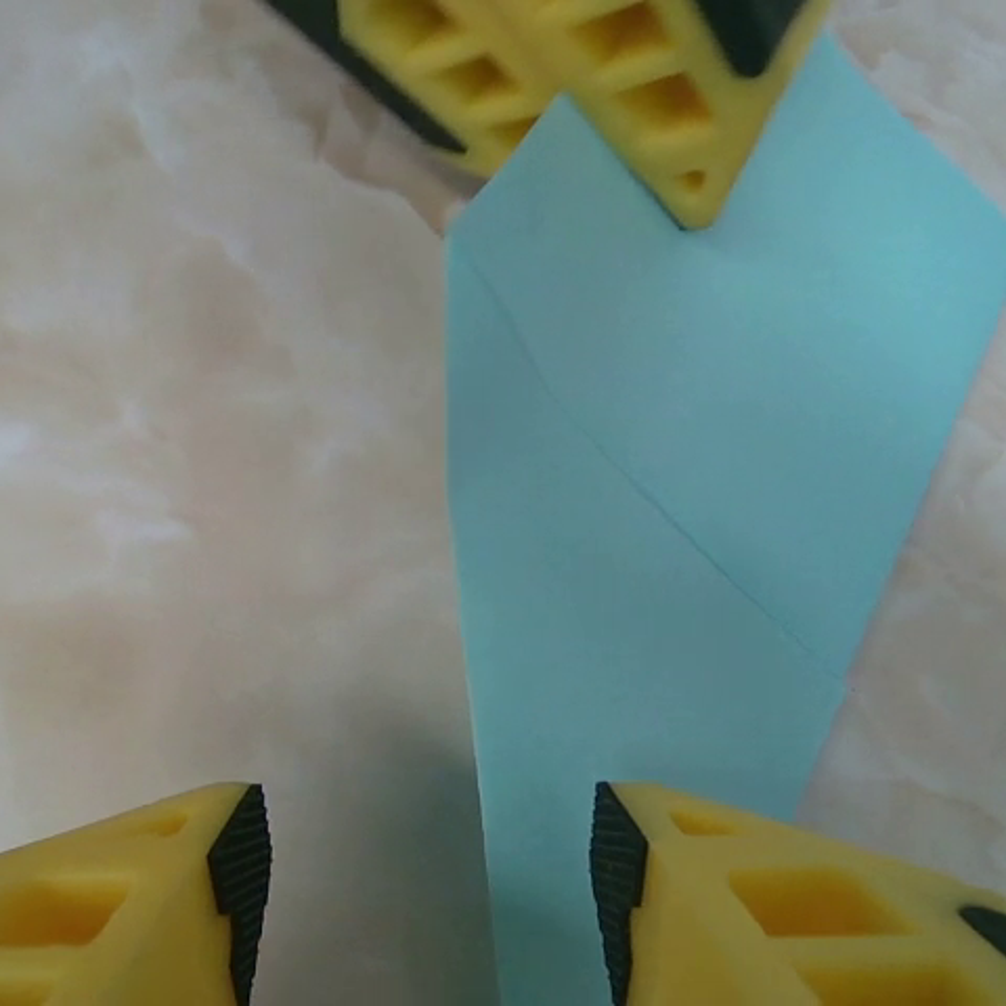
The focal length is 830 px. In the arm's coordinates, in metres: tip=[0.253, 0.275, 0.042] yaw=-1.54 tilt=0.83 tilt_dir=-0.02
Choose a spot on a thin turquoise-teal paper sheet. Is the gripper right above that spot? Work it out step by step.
Thin turquoise-teal paper sheet: pixel (705, 420)
Where the gripper would land: (419, 826)
Gap right in the picture ≈ 0.051 m
Gap up in the picture ≈ 0.068 m
Picture right, in the arm's axes = (cos(yaw), sin(yaw)) = (cos(-1.54), sin(-1.54)) = (0.031, -1.000)
Picture up, in the arm's axes = (-sin(yaw), cos(yaw)) = (1.000, 0.031)
Move = gap right × picture right + gap up × picture up = 0.051 × (0.031, -1.000) + 0.068 × (1.000, 0.031) = (0.070, -0.049) m
Goal = tip + move = (0.253, 0.275) + (0.070, -0.049) = (0.323, 0.226) m
Distance to move = √(0.070² + (-0.049)²) = 0.085 m
Lined up (within 0.02 m)? 0.085 ≥ 0.02, so no
